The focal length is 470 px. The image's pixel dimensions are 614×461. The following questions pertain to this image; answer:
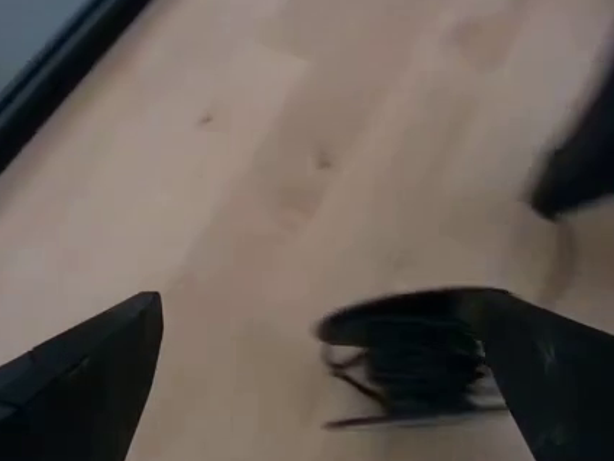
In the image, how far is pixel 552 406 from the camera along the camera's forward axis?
85 millimetres

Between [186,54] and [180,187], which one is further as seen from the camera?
[186,54]

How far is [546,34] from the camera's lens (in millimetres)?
257

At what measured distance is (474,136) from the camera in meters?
0.24

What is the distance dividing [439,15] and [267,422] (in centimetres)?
23.6

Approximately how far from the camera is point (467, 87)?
249mm

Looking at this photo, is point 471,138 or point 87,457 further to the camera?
point 471,138

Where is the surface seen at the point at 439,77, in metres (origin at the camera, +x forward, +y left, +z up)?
(0.253, -0.070, 0.081)

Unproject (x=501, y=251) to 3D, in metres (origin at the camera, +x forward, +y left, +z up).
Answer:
(0.210, -0.085, -0.009)

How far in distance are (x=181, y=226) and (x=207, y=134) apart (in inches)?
2.21

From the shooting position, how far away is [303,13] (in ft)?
0.93

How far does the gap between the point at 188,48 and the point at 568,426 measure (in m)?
0.28

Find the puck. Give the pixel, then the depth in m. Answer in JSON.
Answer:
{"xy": [410, 350], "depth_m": 0.187}

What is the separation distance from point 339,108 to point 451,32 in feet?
0.26

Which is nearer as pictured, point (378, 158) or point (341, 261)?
point (341, 261)

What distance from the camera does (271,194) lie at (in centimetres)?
23.4

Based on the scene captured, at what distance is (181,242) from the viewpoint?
229 millimetres

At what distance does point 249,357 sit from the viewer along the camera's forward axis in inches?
7.95
